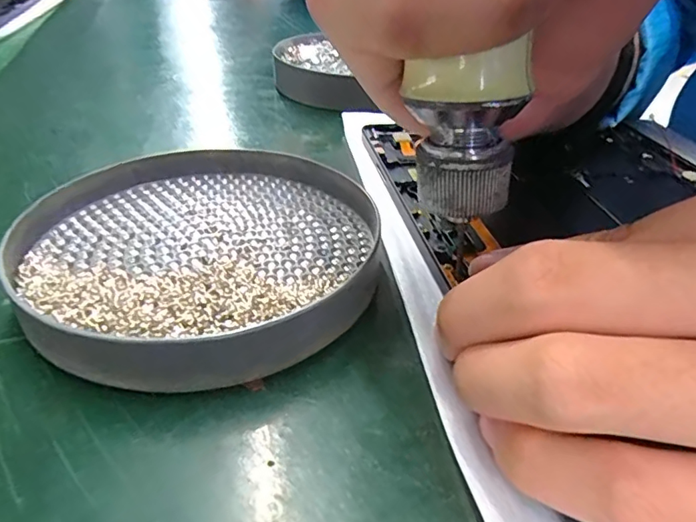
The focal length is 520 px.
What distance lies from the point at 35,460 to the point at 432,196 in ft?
0.382

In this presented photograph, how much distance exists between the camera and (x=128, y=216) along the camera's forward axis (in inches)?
7.79

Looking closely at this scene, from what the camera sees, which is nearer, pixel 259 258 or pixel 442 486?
pixel 442 486

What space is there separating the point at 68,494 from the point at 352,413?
0.065m

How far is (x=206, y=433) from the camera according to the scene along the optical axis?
5.09 inches

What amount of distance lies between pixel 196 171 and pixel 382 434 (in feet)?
0.473

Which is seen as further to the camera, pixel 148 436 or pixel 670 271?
pixel 148 436

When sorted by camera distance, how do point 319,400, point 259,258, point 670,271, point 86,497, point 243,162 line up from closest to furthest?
1. point 670,271
2. point 86,497
3. point 319,400
4. point 259,258
5. point 243,162

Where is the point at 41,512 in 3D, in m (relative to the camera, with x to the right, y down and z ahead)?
(-0.064, 0.053, 0.114)

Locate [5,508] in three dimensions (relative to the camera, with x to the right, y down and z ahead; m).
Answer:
(-0.072, 0.052, 0.115)

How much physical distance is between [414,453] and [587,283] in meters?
0.060

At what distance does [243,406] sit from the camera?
0.136 m

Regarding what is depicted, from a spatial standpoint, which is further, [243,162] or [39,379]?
[243,162]

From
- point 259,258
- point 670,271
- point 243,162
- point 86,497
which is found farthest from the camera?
point 243,162

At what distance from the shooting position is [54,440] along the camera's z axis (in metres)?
0.127

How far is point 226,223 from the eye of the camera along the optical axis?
0.643 ft

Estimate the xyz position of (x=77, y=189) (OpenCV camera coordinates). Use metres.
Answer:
(-0.099, -0.026, 0.198)

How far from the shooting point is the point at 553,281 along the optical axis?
0.096 meters

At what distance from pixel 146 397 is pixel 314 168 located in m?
0.112

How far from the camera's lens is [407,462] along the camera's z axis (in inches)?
4.88

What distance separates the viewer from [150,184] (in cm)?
21.7

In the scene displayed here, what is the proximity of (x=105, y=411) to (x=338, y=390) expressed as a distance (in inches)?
2.30

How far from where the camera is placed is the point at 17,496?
11.7 cm
